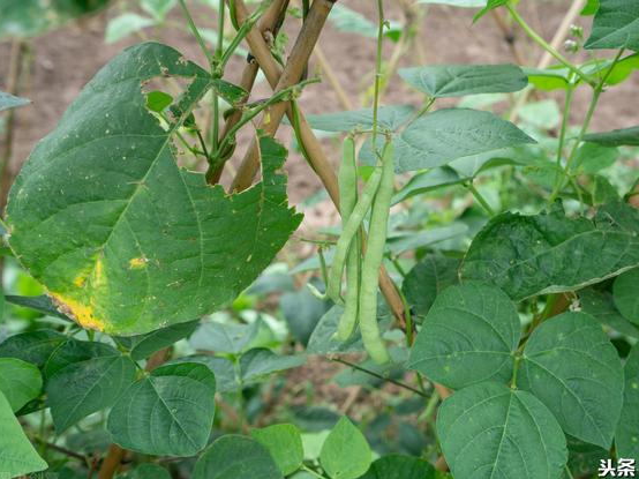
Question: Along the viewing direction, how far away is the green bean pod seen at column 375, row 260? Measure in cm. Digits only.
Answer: 65.0

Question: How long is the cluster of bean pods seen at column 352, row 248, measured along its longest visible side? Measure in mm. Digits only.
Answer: 123

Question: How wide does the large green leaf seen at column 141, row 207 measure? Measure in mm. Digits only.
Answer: 134

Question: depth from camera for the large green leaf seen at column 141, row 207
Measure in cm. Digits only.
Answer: 61.6

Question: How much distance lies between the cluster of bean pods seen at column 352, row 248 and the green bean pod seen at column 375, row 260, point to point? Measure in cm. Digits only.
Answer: 1.8

